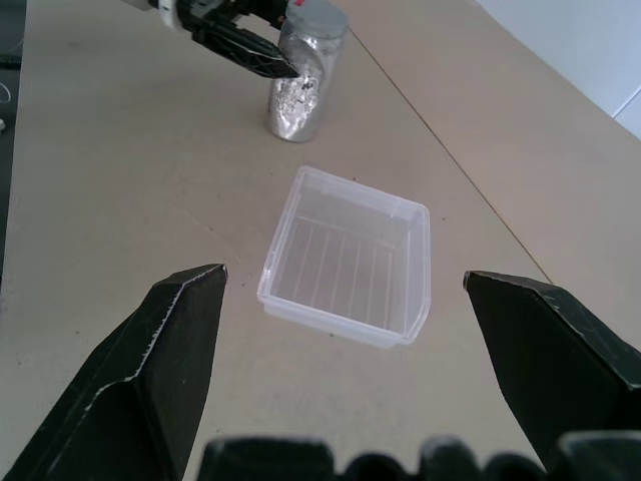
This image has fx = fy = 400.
d(the spot at pixel x=256, y=229, the spot at pixel x=310, y=211) (mm) = 45
closer: the spot at pixel x=420, y=104 or the spot at pixel x=310, y=211 = spot at pixel x=310, y=211
lens-to-spot at pixel x=355, y=344 distance (mm) = 263
the spot at pixel x=319, y=310 distance from the box @ x=346, y=257 (mm) = 69
the spot at pixel x=319, y=310 vs the box @ x=346, y=257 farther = box @ x=346, y=257
the spot at pixel x=256, y=229 z-depth (mm) = 302
